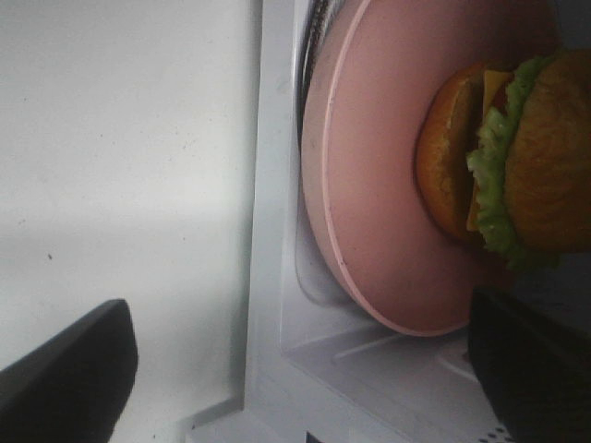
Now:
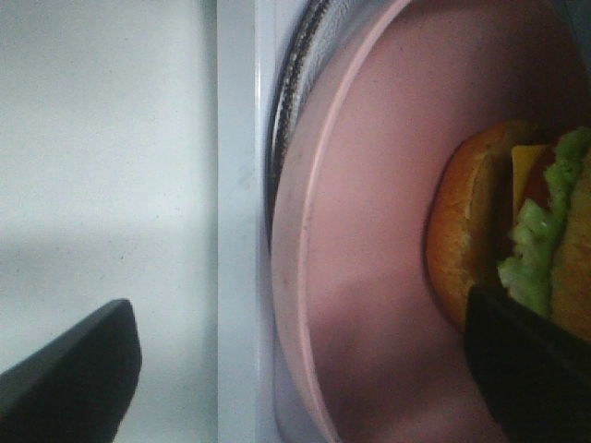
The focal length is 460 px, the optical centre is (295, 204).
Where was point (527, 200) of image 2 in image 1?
[491, 108]
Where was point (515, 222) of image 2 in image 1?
[481, 125]
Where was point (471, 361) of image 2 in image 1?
on the gripper
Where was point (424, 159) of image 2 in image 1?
[418, 85]
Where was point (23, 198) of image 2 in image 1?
[121, 89]
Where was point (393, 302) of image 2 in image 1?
[388, 195]
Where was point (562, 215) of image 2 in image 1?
[516, 119]
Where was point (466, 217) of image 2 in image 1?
[448, 127]
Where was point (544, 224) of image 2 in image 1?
[502, 126]
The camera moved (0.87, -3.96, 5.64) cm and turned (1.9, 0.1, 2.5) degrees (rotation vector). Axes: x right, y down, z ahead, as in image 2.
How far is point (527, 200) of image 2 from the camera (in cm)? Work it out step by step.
Match in image 1: (491, 108)
Lens distortion: small
Corrected for the turn = (491, 108) rotated by (-1.9, -0.1, -2.5) degrees = (485, 116)
Parallax in y = 116 - 200 = -84 px
Pixels from centre = 116 - 204 = -88 px
Depth = (focal length · move down - pixels from centre · move ahead) / parallax = (460 · (-3.96) - (-88) · 5.64) / (-84) = (-1821.6 - (-496.32)) / (-84) = -1325.28 / (-84) = 15.8 cm
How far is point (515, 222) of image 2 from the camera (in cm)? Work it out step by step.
Match in image 1: (481, 125)
Lens distortion: small
Corrected for the turn = (481, 125) rotated by (-1.9, -0.1, -2.5) degrees = (476, 133)
Parallax in y = 133 - 222 = -89 px
Pixels from centre = 133 - 204 = -71 px
Depth = (focal length · move down - pixels from centre · move ahead) / parallax = (460 · (-3.96) - (-71) · 5.64) / (-89) = (-1821.6 - (-400.44)) / (-89) = -1421.16 / (-89) = 16.0 cm
